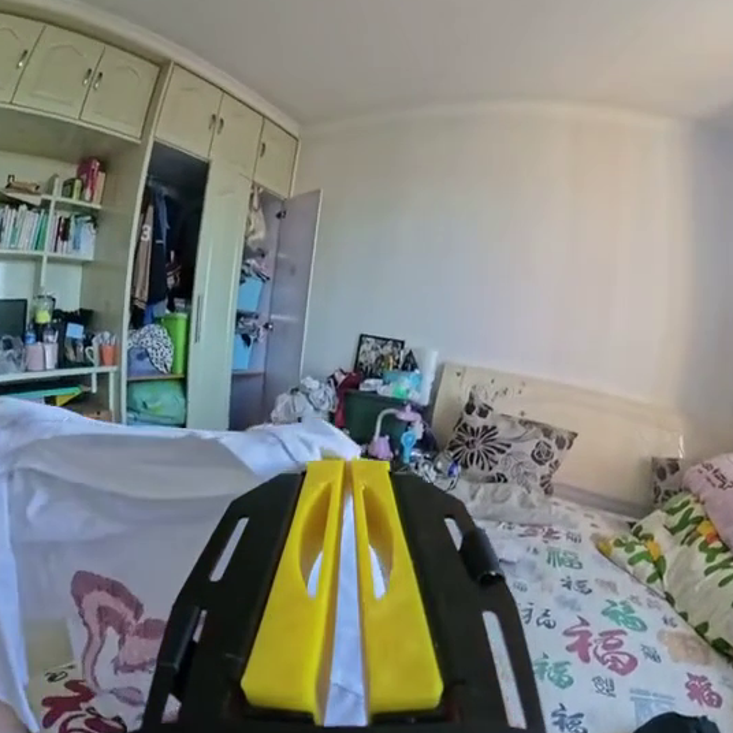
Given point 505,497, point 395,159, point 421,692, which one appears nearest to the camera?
point 421,692

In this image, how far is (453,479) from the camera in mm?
1816

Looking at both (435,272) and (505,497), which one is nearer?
(505,497)

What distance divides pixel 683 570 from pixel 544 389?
1289 mm

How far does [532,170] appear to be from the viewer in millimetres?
2226

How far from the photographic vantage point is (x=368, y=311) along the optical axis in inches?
106.22

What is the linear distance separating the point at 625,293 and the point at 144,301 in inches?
109.91

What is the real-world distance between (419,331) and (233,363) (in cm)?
138.3

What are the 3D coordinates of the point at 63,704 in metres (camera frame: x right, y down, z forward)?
(-0.522, 0.527, 0.343)

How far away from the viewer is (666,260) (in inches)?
73.78

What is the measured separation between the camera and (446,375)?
2387mm

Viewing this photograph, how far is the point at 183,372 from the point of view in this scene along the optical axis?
2.368 meters

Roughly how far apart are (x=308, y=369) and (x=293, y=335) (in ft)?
0.960

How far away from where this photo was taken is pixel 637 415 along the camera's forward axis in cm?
188.1

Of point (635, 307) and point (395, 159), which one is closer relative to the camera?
point (635, 307)

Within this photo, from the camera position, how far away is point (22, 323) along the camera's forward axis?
5.580ft

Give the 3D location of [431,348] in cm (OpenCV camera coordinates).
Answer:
(41.5, -12.6, 249.0)

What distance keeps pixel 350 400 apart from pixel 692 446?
204.1 centimetres

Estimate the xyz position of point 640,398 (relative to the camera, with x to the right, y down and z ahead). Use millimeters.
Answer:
(1571, 95, 1914)

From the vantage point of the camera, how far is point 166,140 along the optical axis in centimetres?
192.3

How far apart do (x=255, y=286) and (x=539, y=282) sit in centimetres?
200.0

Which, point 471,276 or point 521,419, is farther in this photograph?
point 471,276

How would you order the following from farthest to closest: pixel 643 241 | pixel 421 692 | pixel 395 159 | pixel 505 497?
pixel 395 159 → pixel 643 241 → pixel 505 497 → pixel 421 692
